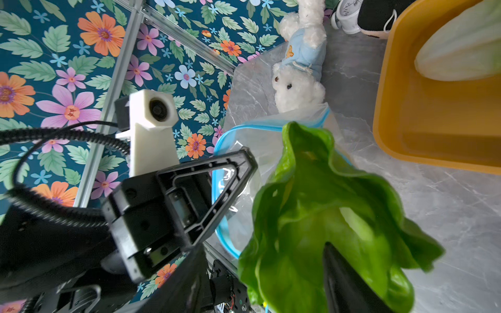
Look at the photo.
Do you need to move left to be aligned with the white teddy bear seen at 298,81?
no
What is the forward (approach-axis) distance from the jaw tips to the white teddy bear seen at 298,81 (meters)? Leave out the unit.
0.364
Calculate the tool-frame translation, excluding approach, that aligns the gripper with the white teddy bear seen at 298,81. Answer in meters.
right: 0.088, up: 0.044
